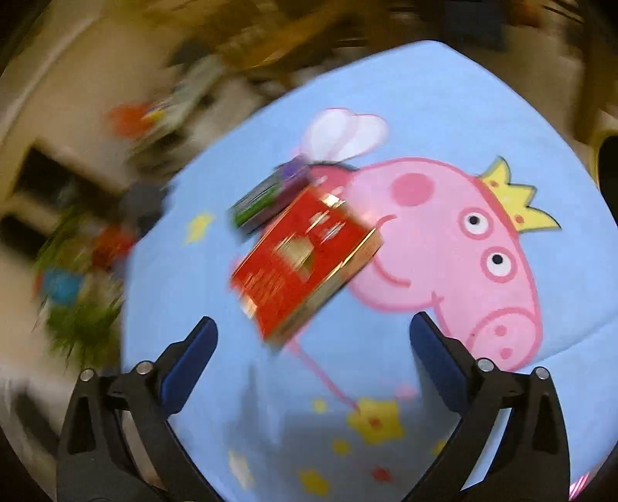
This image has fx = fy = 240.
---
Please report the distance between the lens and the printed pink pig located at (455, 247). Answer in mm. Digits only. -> 118
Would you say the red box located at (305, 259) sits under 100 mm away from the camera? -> No.
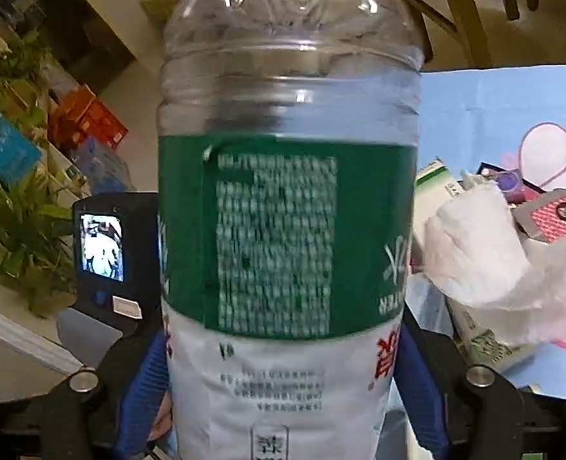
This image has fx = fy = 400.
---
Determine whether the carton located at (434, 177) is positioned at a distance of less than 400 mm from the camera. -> Yes.
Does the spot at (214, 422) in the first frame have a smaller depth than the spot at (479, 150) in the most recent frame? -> Yes.
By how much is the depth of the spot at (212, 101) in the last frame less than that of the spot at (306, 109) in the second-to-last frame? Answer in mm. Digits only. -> 158
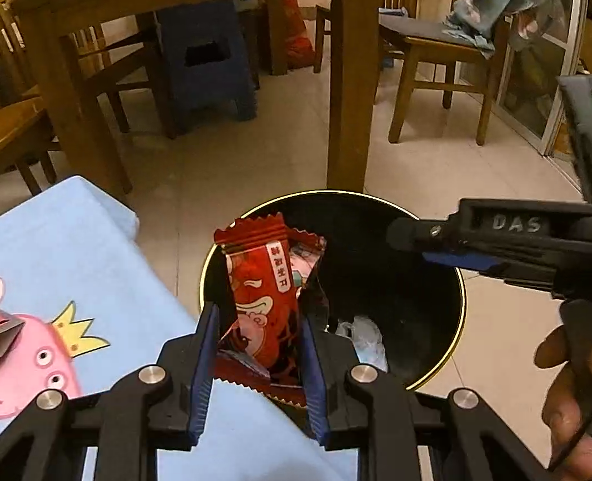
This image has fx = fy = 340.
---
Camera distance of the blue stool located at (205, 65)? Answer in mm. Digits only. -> 1196
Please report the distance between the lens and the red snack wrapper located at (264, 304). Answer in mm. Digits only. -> 100
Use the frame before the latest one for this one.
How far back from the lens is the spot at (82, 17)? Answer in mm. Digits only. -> 2714
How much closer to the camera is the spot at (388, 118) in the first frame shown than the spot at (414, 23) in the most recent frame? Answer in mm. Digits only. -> 986
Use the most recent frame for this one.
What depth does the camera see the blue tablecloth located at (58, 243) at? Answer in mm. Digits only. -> 285
